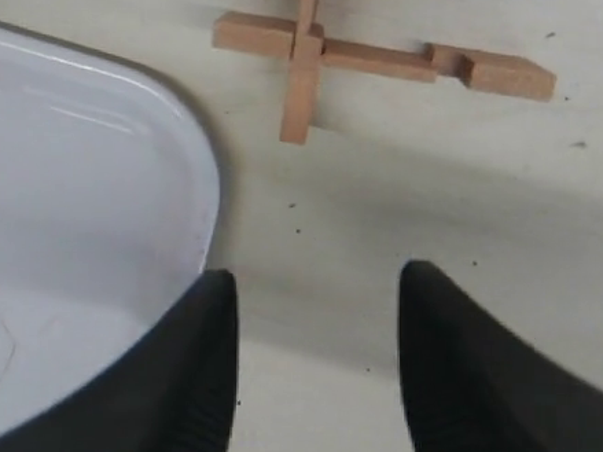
- For my depth test, please say which of the single cross slat at (309, 6) and the surface at (429, 427) is the farther object.
- The single cross slat at (309, 6)
- Quick one: depth of the surface at (569, 335) in inches?
- 7.6 inches
- I want to know how far the surface at (595, 220) is from the camera. Report lengths in inches.
- 7.1 inches
- please estimate depth for the surface at (319, 162)
Report lengths in inches.
- 7.0 inches
- Using depth, how far is the single cross slat at (309, 6) from the surface at (220, 370) in inches?
- 3.1 inches
- The surface at (407, 302) is how far from the camera in inches?
- 4.4 inches
- How far from the camera would you say the surface at (220, 370) is in inches?
- 4.1 inches
